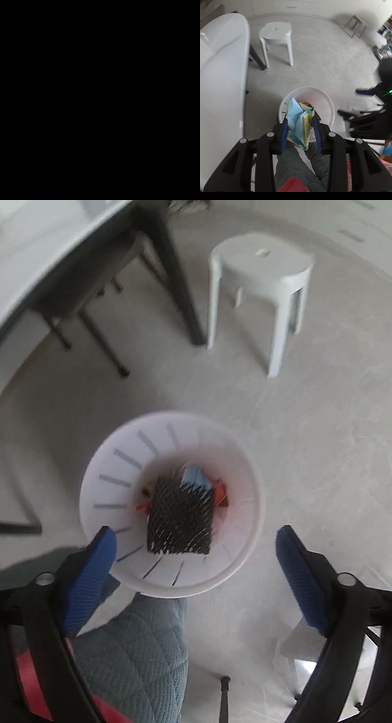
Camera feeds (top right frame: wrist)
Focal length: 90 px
Find the depth of the crumpled blue-and-yellow wrapper at (298, 119).
(a) 102 millimeters (b) 144 millimeters
Answer: (a) 102 millimeters
I want the depth gap: how far behind the spot at pixel (234, 124) is the spot at pixel (309, 84)?
(a) 183 millimeters (b) 302 millimeters (c) 500 millimeters (d) 826 millimeters
Answer: (d) 826 millimeters
closest to cam between the spot at pixel (292, 100) and the spot at pixel (229, 131)?
(a) the spot at pixel (292, 100) (b) the spot at pixel (229, 131)
Answer: (a) the spot at pixel (292, 100)
How far from the camera would you say the spot at pixel (259, 118) is?
(a) 205 millimeters (b) 883 millimeters (c) 426 millimeters
Answer: (b) 883 millimeters
